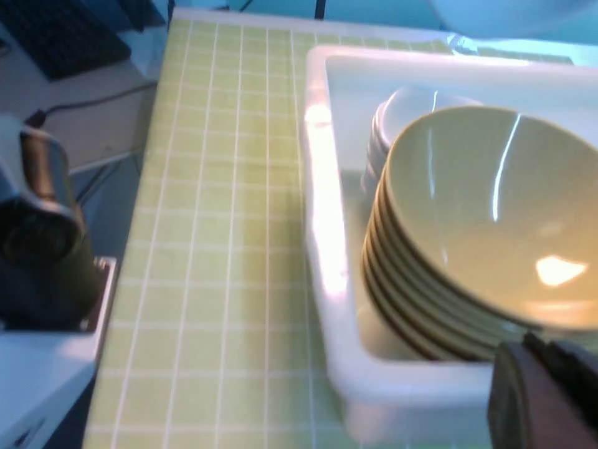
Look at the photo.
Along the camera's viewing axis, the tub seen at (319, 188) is 47 cm out.
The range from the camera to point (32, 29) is 106 cm.
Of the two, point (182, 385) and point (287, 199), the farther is point (287, 199).
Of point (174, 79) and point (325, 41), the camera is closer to point (174, 79).
